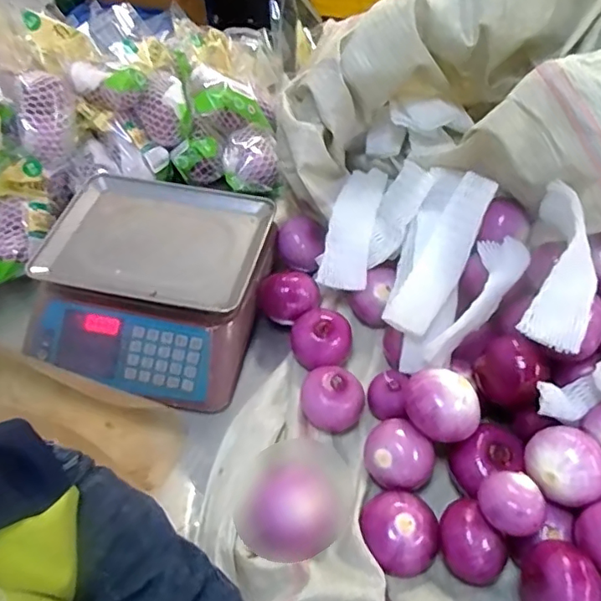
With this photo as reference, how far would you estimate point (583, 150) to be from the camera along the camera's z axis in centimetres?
65.8

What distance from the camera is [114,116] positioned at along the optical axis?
106.5cm

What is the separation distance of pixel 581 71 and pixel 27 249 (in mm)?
869

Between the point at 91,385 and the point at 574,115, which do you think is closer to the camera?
the point at 574,115

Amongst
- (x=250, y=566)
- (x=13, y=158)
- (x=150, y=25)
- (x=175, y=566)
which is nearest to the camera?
(x=175, y=566)

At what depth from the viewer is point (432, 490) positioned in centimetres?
74.2

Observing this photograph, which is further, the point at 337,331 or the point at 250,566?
the point at 337,331

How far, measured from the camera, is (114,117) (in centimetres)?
105.5

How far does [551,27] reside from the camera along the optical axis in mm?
796

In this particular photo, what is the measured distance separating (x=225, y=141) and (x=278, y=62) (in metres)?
0.340

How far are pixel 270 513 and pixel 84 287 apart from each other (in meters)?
0.433

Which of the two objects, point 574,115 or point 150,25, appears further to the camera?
point 150,25

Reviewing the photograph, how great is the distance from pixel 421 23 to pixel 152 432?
699mm

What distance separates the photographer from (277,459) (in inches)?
28.68

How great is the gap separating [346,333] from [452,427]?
0.219 metres

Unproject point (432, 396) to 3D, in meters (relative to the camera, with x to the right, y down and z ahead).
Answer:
(0.160, 0.116, 0.676)

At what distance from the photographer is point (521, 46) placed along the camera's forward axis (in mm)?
822

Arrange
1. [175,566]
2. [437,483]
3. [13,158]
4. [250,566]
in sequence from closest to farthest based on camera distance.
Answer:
[175,566], [250,566], [437,483], [13,158]

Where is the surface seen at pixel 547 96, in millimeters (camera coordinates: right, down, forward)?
(300, -248, 680)

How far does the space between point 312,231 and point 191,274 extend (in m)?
0.209

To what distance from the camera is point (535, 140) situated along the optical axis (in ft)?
2.311

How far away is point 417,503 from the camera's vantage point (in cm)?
67.5

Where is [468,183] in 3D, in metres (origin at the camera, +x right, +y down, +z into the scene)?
(0.238, -0.166, 0.792)
